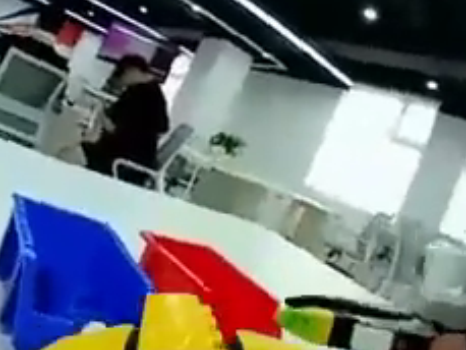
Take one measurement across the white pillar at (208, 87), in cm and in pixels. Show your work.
Real size ~ 73.4 cm
Endpoints: (186, 78), (234, 99)
Apparent size = sqrt((234 - 186)**2 + (99 - 78)**2) = 52 px
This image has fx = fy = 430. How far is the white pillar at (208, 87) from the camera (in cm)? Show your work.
Depth = focal length * real size / apparent size = 430 * 73.4 / 52 = 607.0 cm
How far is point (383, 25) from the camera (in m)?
3.863
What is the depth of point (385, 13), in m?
3.598
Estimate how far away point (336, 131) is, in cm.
549.9
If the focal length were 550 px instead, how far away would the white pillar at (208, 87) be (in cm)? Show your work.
Depth = focal length * real size / apparent size = 550 * 73.4 / 52 = 776.3 cm
